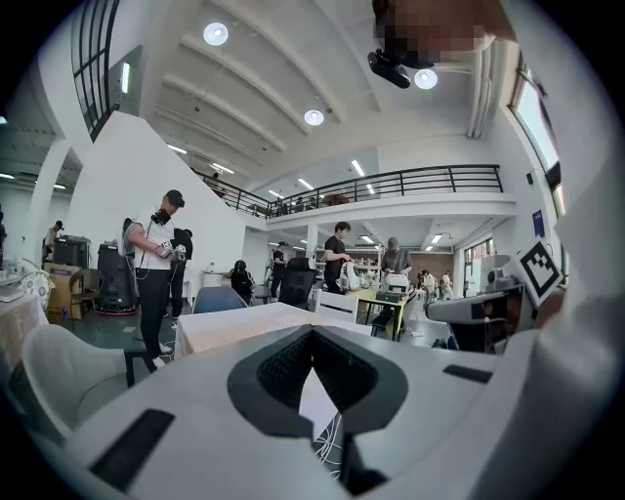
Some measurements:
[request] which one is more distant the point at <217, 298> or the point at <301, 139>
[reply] the point at <301, 139>
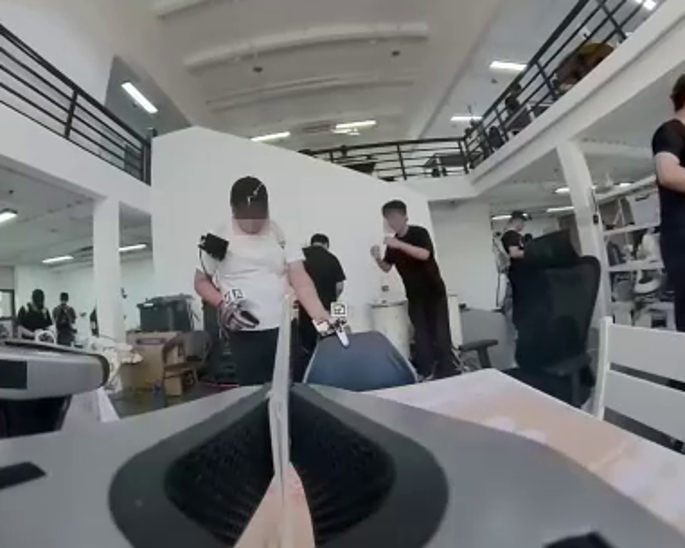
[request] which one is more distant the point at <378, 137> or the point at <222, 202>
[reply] the point at <378, 137>
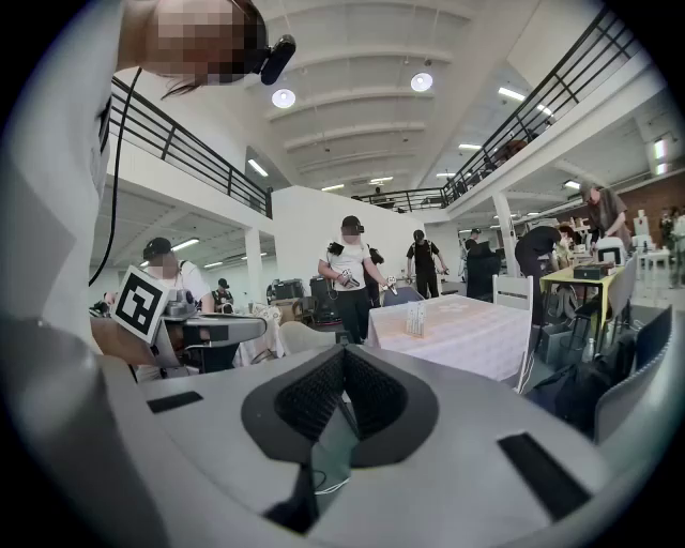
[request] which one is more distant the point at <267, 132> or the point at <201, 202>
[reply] the point at <267, 132>
